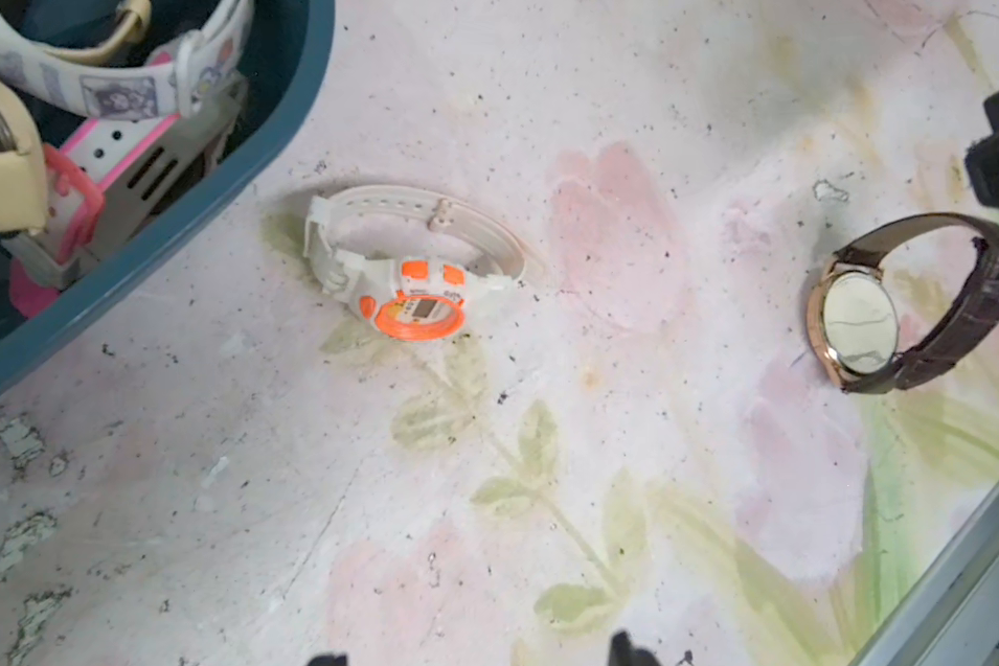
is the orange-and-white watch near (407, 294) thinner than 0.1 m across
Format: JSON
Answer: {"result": true}
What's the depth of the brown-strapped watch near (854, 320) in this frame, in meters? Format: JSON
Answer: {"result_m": 0.276}
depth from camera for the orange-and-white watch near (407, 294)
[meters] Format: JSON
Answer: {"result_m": 0.190}
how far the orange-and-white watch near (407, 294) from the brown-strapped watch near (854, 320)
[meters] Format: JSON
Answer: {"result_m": 0.188}
